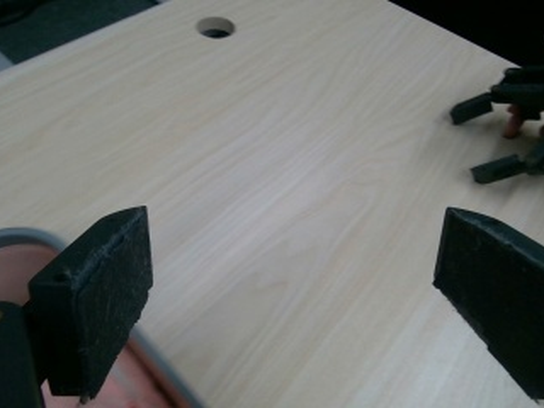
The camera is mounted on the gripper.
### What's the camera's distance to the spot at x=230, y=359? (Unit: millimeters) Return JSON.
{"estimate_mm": 251}

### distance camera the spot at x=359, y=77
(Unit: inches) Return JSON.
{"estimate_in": 17.5}

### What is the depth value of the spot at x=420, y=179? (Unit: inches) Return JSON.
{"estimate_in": 14.4}

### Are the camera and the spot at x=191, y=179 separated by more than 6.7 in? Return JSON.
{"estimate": true}

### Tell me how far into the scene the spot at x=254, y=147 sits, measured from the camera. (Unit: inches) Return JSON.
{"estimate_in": 14.2}

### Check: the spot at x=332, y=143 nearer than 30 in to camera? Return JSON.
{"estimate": true}

